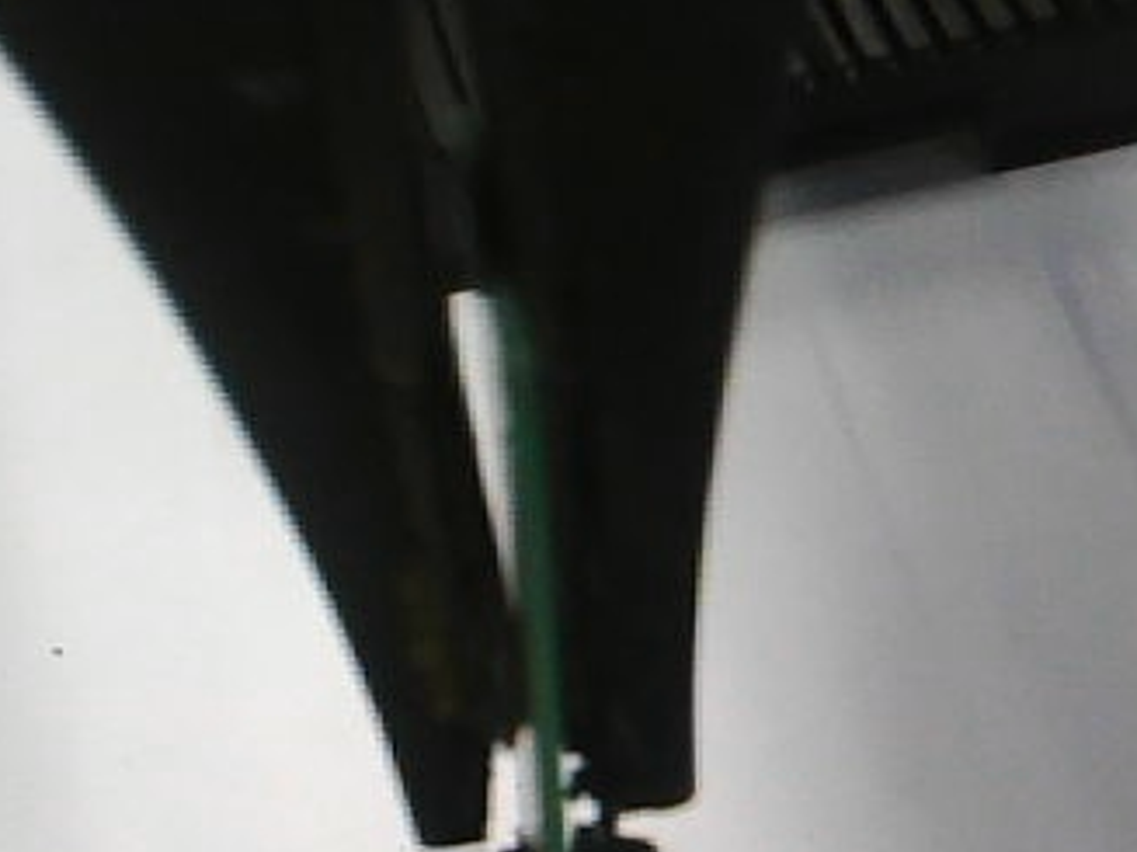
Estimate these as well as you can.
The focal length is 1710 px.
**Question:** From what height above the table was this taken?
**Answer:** 12.5 inches.

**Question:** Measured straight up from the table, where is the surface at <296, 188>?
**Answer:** 9.9 inches.

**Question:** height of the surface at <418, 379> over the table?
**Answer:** 9.5 inches.

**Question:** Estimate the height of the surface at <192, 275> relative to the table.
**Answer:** 9.7 inches.

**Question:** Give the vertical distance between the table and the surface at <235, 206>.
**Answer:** 9.8 inches.

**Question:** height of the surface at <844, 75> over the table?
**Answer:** 1.3 inches.

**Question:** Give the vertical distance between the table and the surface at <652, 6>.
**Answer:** 10.1 inches.

